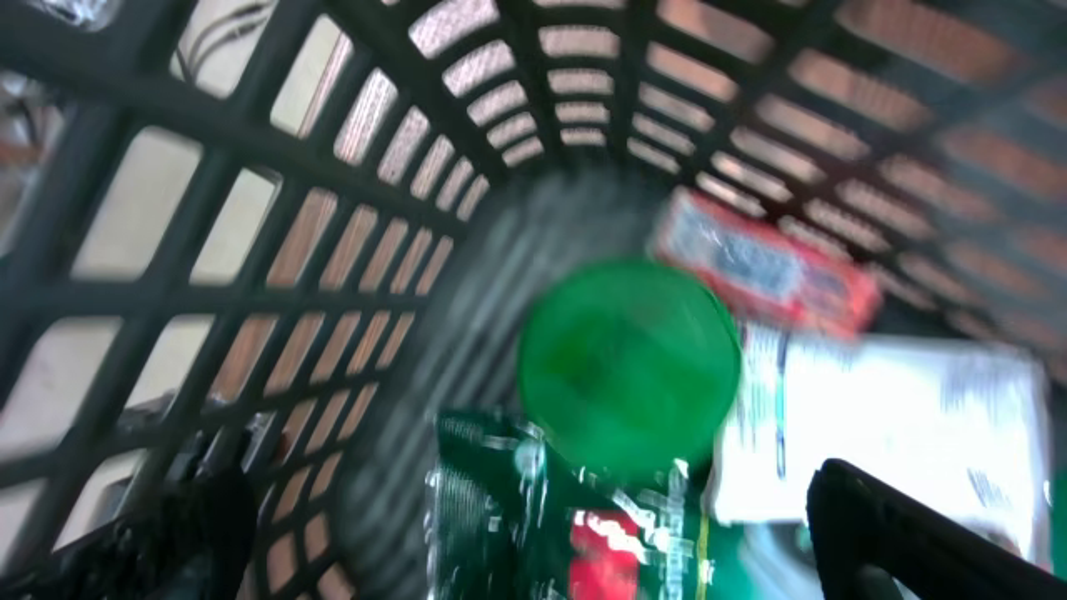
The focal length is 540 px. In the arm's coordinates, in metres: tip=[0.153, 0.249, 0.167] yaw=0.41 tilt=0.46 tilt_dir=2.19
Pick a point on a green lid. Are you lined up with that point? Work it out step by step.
Green lid: pixel (627, 344)
Where the gripper would land: (553, 415)
Error right in the image ~ 0.021 m
Error up in the image ~ 0.021 m
Image right, in the arm's axes = (cos(yaw), sin(yaw)) = (cos(0.41), sin(0.41)) = (0.917, 0.399)
Image up, in the arm's axes = (-sin(yaw), cos(yaw)) = (-0.399, 0.917)
Move = error right * image right + error up * image up = 0.021 * (0.917, 0.399) + 0.021 * (-0.399, 0.917) = (0.011, 0.028) m
Target = tip + move = (0.153, 0.249) + (0.011, 0.028) = (0.164, 0.277) m
Length of the move = sqrt(0.011**2 + 0.028**2) = 0.030 m
Lined up (within 0.02 m)? 0.030 >= 0.02, so no
